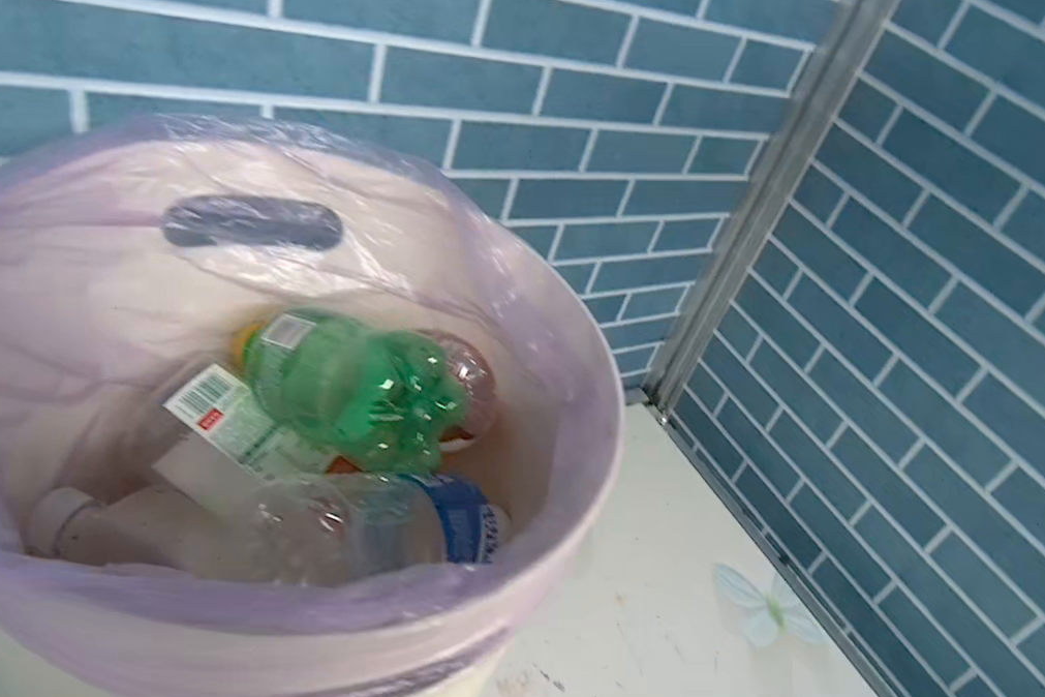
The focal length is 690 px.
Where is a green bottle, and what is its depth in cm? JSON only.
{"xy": [364, 388], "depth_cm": 32.4}
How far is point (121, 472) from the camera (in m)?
0.386
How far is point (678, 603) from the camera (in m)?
0.633
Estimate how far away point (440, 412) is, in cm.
32.6
